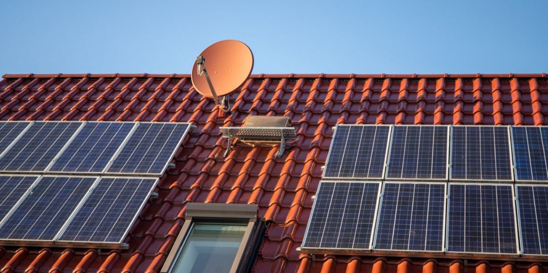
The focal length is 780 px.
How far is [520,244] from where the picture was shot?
1098cm

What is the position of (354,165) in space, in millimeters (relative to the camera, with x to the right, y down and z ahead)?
(1376, 492, 13336)

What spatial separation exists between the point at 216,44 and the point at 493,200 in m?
7.55

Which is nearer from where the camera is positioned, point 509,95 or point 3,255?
point 3,255

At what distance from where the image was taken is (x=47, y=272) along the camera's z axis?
12391 millimetres

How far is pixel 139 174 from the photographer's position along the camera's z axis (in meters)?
13.9

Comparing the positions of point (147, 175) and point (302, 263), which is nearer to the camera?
point (302, 263)

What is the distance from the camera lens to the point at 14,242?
12766 mm

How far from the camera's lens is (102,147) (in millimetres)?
14914

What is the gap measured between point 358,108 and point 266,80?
2.92 m

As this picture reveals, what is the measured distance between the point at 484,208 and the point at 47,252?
276 inches

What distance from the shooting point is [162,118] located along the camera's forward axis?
55.0ft

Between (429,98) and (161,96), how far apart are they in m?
6.07

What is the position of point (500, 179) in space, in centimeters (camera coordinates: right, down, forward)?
(358, 67, 1238)

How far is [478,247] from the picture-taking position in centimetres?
1106

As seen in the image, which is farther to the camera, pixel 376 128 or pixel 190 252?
pixel 376 128

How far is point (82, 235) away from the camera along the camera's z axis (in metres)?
12.6

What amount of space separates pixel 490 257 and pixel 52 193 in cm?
745

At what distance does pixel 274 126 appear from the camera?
584 inches

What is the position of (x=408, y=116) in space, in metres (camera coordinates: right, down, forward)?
(2.67, -0.40, 15.52)

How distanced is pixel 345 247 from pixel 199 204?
8.64ft
